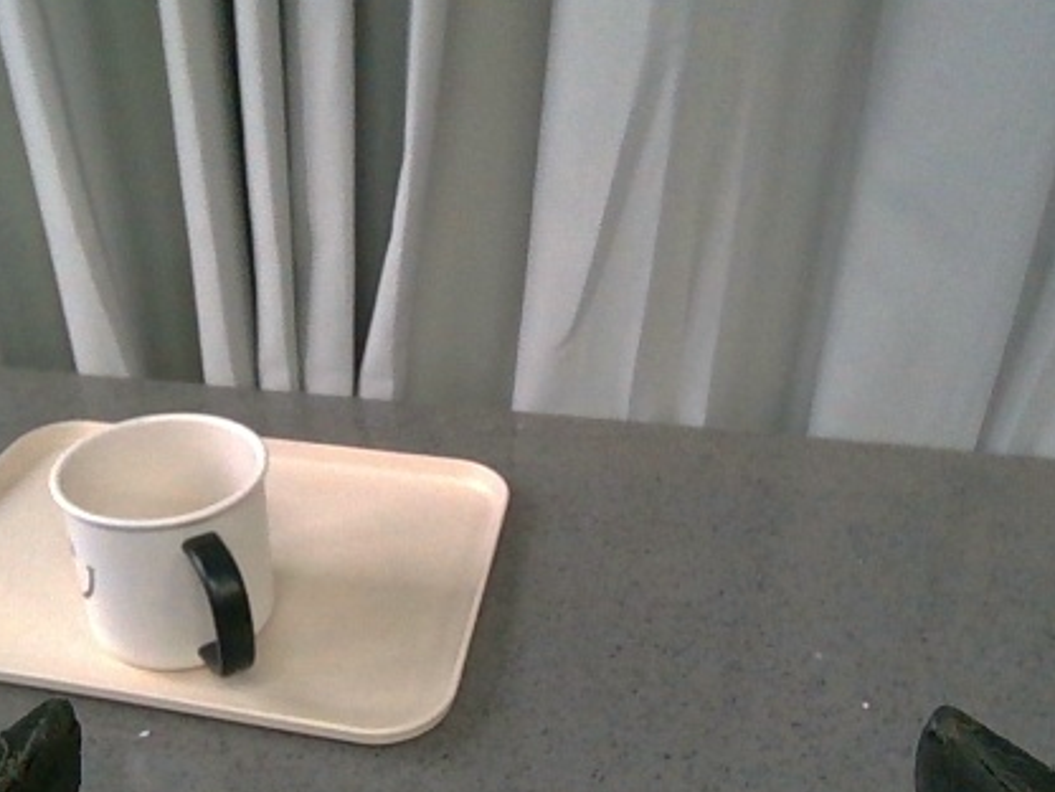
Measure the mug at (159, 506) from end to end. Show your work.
Physical size ≈ 12.1 cm
Edges: (156, 417), (167, 668)
Apparent size = sqrt((167 - 156)^2 + (668 - 417)^2) = 251 px
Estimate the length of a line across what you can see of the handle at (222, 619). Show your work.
Physical size ≈ 6.1 cm
Edges: (210, 533), (231, 673)
Apparent size = sqrt((231 - 210)^2 + (673 - 533)^2) = 142 px
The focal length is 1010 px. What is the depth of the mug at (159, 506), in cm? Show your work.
Distance = focal length * physical size / apparent size = 1010 * 12.1 / 251 = 48.7 cm
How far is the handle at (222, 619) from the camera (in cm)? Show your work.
Distance = focal length * physical size / apparent size = 1010 * 6.1 / 142 = 43.4 cm
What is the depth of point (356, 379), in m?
0.707
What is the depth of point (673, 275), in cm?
60.1
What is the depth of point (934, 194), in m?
0.541
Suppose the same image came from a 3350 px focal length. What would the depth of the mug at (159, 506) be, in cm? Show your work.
Distance = focal length * physical size / apparent size = 3350 * 12.1 / 251 = 161.5 cm
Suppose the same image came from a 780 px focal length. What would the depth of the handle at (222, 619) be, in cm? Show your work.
Distance = focal length * physical size / apparent size = 780 * 6.1 / 142 = 33.5 cm
